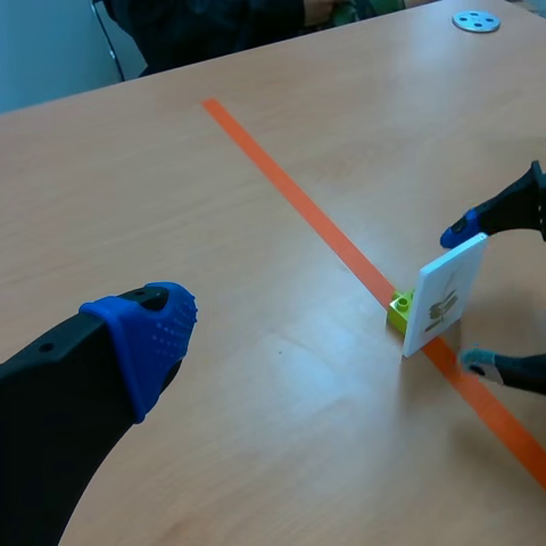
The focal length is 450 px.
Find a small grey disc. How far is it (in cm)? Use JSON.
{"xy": [473, 22], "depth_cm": 67.7}
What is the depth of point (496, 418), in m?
0.304
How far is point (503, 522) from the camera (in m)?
0.265
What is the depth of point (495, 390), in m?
0.316
